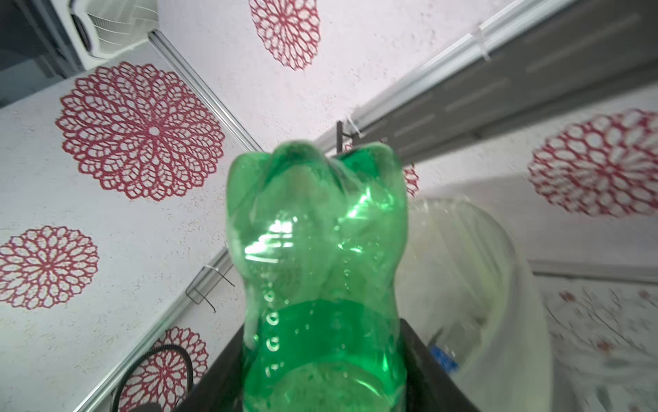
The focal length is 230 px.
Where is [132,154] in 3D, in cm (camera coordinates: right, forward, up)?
(-53.5, 63.2, 11.9)

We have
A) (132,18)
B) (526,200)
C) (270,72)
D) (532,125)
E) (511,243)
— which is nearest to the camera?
(511,243)

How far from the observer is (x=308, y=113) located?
0.56 metres

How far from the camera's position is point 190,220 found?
27.05 inches

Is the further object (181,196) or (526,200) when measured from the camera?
(181,196)

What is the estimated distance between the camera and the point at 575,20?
0.22 meters

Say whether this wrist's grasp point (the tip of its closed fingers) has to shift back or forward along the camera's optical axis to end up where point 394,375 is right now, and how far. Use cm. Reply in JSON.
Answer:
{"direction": "back", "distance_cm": 2.5}

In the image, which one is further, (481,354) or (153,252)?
(153,252)

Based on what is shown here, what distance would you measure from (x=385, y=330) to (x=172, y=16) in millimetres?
845

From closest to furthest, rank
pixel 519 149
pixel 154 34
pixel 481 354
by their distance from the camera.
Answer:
pixel 481 354 < pixel 519 149 < pixel 154 34

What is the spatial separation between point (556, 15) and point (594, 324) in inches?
15.86

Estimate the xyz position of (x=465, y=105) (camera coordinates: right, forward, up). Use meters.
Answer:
(0.180, 0.297, 0.115)

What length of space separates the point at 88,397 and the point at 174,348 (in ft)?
0.56

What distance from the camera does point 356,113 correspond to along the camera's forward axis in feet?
1.48

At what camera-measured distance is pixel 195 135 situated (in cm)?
72.4

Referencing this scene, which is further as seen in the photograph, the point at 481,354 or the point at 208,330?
the point at 208,330

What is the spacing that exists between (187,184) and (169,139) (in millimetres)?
132

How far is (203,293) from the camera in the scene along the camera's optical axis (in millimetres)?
657

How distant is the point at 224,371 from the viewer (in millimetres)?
66

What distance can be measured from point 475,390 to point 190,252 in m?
0.72

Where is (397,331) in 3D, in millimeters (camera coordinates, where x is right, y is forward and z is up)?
(25, 82, -44)

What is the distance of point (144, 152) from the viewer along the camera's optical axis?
64.7cm

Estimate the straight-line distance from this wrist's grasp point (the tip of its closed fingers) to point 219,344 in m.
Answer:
0.76

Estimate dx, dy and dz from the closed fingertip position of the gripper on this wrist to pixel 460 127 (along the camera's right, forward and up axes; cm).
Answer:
(17.7, 20.7, 14.1)

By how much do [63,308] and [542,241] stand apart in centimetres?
104.4

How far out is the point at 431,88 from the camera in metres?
0.34

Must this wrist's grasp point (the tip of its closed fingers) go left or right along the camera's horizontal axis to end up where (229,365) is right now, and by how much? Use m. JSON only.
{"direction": "left", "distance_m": 0.028}
